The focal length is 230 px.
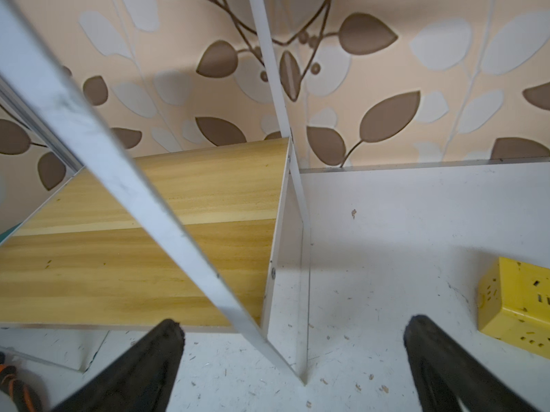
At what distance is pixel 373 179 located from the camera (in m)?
0.426

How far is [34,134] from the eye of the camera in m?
0.580

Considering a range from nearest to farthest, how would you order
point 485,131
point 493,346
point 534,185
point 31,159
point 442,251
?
1. point 493,346
2. point 442,251
3. point 534,185
4. point 485,131
5. point 31,159

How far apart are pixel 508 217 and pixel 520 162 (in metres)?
0.135

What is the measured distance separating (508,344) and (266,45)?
1.212ft

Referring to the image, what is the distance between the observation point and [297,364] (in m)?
0.262

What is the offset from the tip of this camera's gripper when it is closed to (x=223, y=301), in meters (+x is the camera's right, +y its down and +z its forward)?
(-0.029, -0.011, 0.006)

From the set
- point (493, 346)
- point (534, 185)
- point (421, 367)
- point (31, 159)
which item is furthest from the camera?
point (31, 159)

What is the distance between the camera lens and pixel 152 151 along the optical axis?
0.577 m

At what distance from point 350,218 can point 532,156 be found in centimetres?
35.7

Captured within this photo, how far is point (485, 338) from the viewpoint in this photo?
23.4 cm

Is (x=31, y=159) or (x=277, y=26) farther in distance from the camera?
(x=31, y=159)

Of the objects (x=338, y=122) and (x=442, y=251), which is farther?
(x=338, y=122)

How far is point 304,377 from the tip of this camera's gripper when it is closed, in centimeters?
20.2

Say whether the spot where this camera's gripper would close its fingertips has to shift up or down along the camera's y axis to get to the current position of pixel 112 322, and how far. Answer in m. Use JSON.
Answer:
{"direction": "down", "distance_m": 0.025}

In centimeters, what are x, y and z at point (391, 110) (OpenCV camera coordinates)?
(20.6, -15.8, 39.1)

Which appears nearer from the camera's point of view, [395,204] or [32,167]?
[395,204]

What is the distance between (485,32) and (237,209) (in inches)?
15.89

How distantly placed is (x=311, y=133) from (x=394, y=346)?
0.353 metres

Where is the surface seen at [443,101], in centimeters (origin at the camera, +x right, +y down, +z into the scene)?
(28.1, -16.3, 36.4)

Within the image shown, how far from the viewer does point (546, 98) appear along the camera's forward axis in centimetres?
32.9

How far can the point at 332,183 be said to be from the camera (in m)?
0.446

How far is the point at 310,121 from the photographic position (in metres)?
0.438

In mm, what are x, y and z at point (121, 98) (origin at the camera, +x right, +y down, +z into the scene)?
(-314, -207, 494)

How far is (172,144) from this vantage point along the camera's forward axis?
55.1cm

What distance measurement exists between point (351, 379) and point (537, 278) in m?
0.204

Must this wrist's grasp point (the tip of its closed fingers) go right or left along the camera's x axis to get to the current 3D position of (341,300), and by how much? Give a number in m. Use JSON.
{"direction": "right", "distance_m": 0.081}
